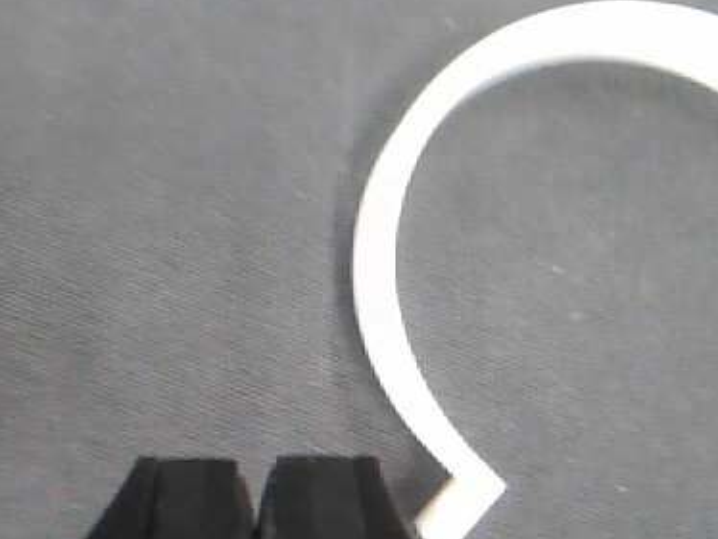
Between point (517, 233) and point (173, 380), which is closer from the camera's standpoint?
point (173, 380)

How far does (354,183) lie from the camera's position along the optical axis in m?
0.30

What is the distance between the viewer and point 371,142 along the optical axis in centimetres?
29.9

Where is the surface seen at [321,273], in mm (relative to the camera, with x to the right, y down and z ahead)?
(-11, 1, 289)

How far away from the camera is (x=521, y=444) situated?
0.965 ft

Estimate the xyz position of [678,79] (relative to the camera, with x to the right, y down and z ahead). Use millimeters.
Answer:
(104, -63, 328)

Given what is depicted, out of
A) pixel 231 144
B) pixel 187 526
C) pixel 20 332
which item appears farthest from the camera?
pixel 231 144

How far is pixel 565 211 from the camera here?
0.31 meters

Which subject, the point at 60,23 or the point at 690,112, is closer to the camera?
the point at 60,23

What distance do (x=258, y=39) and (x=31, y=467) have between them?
0.15 meters

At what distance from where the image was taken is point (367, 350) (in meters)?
0.28

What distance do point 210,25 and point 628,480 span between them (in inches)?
7.42

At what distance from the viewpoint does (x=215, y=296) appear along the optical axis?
281 mm

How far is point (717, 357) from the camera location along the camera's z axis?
12.37 inches

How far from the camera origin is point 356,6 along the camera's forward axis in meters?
0.31

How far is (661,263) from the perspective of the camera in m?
0.32

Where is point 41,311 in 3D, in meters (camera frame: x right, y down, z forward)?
(-0.092, 0.013, 0.269)

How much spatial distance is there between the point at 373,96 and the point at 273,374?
0.307ft

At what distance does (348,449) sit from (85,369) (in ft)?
0.26

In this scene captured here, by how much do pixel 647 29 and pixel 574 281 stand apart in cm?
8.7

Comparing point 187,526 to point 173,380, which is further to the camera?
point 173,380

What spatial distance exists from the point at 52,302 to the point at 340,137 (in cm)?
10.2

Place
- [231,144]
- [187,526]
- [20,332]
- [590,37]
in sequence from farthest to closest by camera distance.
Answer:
[590,37] > [231,144] > [20,332] > [187,526]
